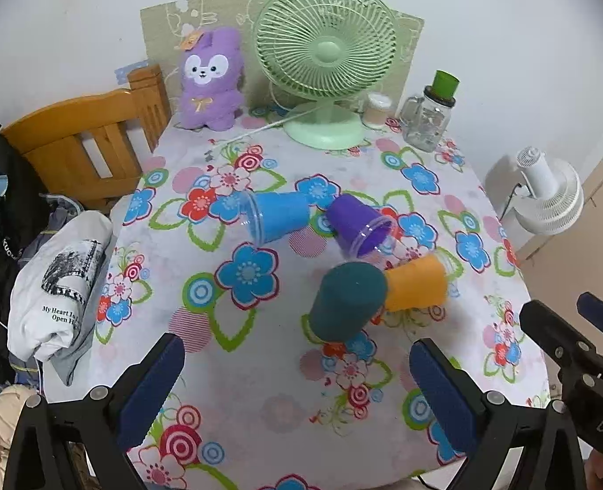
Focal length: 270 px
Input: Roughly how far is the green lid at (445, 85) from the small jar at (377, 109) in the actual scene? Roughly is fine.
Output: Straight line: 17 centimetres.
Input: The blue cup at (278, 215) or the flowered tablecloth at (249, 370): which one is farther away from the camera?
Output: The blue cup, by depth.
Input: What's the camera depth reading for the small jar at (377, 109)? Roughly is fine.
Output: 53 centimetres.
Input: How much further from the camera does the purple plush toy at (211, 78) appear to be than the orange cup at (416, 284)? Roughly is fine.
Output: Looks like 13 centimetres.
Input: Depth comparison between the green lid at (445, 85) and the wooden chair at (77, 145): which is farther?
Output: the wooden chair
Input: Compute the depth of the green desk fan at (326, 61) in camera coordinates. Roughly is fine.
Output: It's 32 centimetres away.
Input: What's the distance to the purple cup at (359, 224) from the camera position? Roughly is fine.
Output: The camera is 33 centimetres from the purple cup at (359, 224).
